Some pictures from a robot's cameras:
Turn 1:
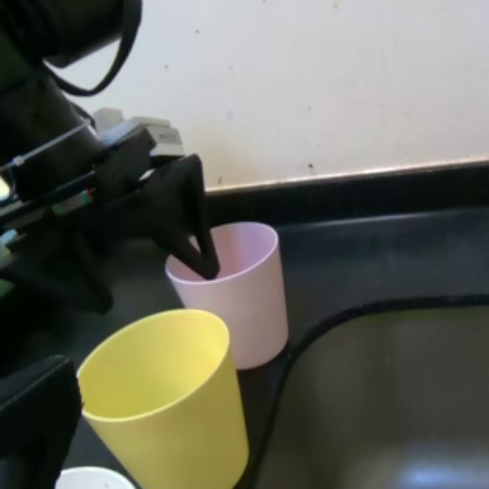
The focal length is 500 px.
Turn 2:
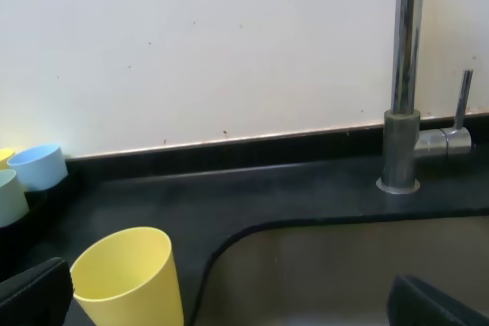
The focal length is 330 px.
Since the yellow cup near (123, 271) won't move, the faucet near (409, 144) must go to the left in the image to meet it.
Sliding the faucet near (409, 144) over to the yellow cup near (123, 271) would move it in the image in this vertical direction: down.
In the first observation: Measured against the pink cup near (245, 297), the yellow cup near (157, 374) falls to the left in the image.
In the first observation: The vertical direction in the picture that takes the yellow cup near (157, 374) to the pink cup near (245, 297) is up.
